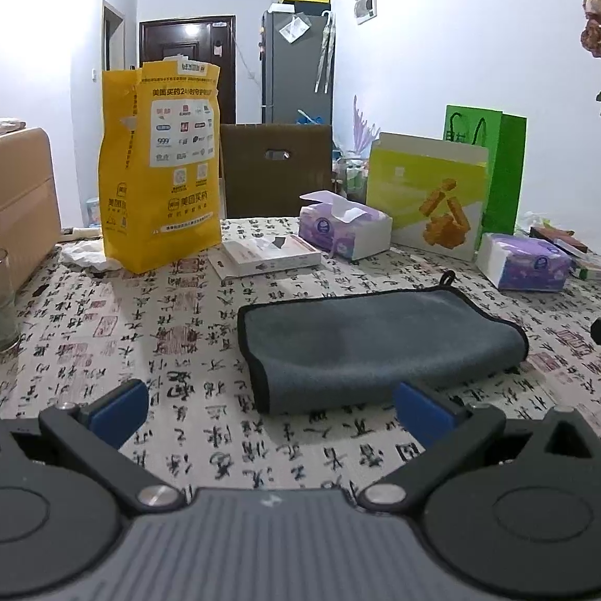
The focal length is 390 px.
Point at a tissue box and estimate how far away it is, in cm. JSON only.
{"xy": [352, 230], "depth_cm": 57.2}
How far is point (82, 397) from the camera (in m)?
0.317
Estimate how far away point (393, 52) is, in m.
1.709
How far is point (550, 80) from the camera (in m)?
0.752
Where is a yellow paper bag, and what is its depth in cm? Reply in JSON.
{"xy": [158, 157], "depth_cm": 48.5}
